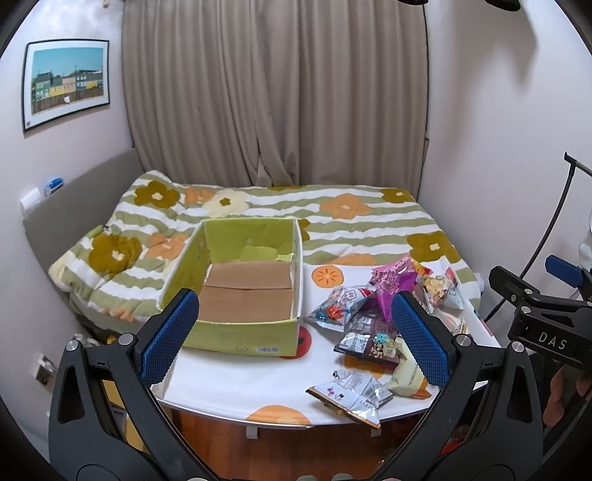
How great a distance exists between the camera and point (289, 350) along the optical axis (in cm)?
36.3

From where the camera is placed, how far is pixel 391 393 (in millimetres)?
277

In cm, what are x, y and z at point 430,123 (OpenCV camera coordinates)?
(91.1, -71.1, 121.6)

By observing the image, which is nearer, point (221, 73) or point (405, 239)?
point (405, 239)

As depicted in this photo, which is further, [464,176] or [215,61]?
[215,61]

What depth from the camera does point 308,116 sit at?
1.37 meters

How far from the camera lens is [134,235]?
0.91m

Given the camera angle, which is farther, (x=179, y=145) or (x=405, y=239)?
(x=179, y=145)

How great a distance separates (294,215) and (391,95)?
3.487 ft

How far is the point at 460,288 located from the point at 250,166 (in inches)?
55.12

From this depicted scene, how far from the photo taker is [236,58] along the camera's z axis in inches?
43.22

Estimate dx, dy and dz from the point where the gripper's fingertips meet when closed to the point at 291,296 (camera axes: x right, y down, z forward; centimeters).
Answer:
(-0.8, 11.9, 36.8)

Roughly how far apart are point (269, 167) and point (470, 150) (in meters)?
1.24

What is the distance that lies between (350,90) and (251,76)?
635 millimetres

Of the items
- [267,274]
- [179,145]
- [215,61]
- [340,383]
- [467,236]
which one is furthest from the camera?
[179,145]

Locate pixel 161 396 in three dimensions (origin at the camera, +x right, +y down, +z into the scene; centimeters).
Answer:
(-24.3, 30.6, 27.5)

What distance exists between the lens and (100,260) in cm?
69.6

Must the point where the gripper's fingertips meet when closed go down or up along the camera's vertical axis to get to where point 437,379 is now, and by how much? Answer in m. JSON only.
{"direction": "down", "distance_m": 0.023}

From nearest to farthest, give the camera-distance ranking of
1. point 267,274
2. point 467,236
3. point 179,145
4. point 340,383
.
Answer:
1. point 340,383
2. point 267,274
3. point 467,236
4. point 179,145

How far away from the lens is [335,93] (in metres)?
1.24

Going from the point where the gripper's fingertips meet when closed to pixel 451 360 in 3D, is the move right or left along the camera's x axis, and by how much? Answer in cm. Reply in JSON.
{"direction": "right", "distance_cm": 5.7}

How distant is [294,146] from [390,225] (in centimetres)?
79.6

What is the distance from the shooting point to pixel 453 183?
1.07m

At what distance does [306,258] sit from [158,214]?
827mm

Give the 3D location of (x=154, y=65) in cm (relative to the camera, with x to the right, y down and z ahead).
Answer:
(-95.6, -111.0, 102.0)

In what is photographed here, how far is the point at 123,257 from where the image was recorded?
0.80m

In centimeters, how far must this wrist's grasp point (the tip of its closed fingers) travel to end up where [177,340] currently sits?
7.3
